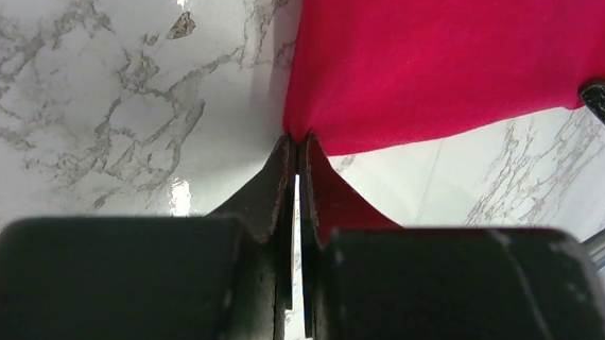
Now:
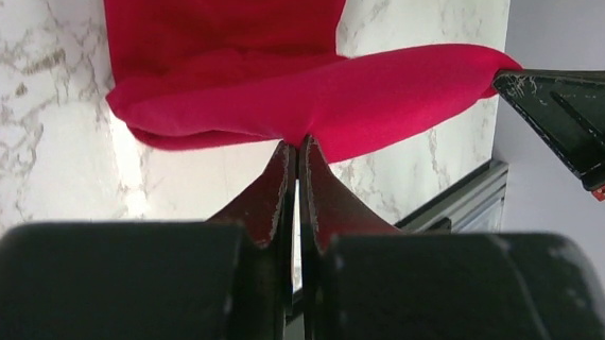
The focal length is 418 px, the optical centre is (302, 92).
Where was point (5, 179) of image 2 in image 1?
[120, 193]
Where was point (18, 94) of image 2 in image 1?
[175, 33]
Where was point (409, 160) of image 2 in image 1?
[591, 193]
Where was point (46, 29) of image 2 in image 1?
out of view
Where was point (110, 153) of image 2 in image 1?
hidden
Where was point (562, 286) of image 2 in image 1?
on the gripper
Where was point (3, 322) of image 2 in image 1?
on the gripper
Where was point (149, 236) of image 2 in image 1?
on the gripper
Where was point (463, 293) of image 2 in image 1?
on the gripper
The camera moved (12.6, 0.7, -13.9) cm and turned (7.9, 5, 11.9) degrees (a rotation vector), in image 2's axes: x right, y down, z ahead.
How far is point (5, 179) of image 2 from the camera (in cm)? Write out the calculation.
Match in image 1: (120, 193)
Lens distortion: small
Corrected for the turn = (120, 193) rotated by (-7.9, -5, -11.9) degrees = (98, 306)
Parallax in y = 306 - 179 = 127 px
Pixels from centre = 306 - 92 = 214 px
Depth = (focal length * move down - pixels from centre * move ahead) / parallax = (418 * 0.7 - 214 * (-13.9)) / 127 = (292.6 - (-2974.6)) / 127 = 3267.2 / 127 = 25.7 cm
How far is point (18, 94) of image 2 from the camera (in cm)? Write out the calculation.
Match in image 1: (175, 33)
Lens distortion: small
Corrected for the turn = (175, 33) rotated by (-7.9, -5, -11.9) degrees = (131, 122)
Parallax in x = 131 - 18 = 113 px
Pixels from centre = 131 - 302 = -171 px
Depth = (focal length * move right - pixels from centre * move ahead) / parallax = (418 * 12.6 - (-171) * (-13.9)) / 113 = (5266.8 - 2376.9) / 113 = 2889.9 / 113 = 25.6 cm
